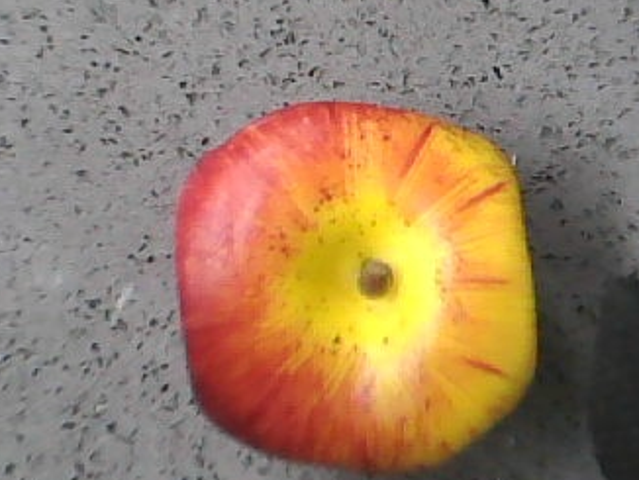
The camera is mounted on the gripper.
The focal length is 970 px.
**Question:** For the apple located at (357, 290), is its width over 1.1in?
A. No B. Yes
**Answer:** B

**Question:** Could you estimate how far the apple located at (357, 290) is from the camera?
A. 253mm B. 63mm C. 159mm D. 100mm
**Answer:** C

